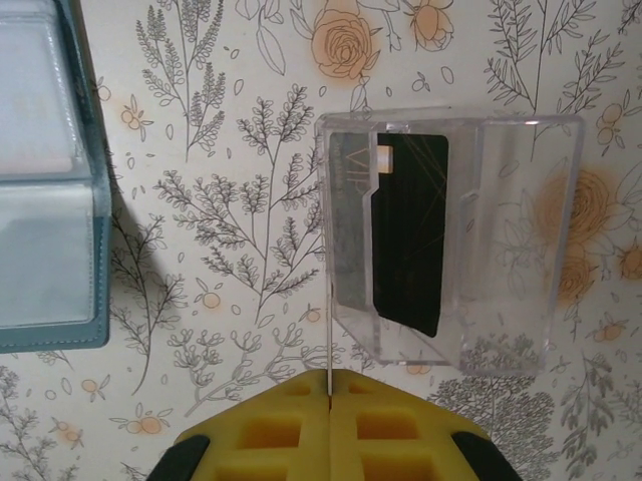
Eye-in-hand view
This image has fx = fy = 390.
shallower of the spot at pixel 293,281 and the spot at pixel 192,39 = spot at pixel 192,39
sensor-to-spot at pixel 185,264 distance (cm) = 20
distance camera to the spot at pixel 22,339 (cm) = 17
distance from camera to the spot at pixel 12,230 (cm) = 17
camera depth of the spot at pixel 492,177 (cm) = 19
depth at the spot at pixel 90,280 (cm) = 17
